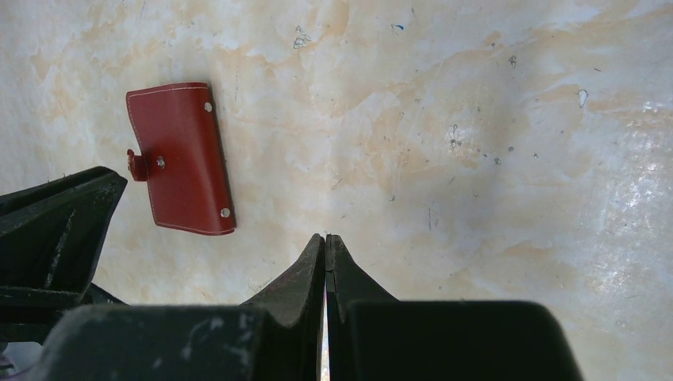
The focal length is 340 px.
Say the depth of the spot at (368, 155). (Unit: m) Number only.
0.186
Where along the depth axis is the spot at (554, 109), counting from the camera (m)? Number only.
0.139
Camera-wise, the spot at (101, 155) or the spot at (505, 44), which is closer?
spot at (505, 44)
Along the viewing direction, how far away is the spot at (14, 141) (m)? Number only.
0.425
camera to the spot at (421, 68) distance pls
(Unit: m) Number only.
0.162
What's the straight distance from the spot at (421, 68) over to the spot at (554, 109) (m)? Number only.
0.060
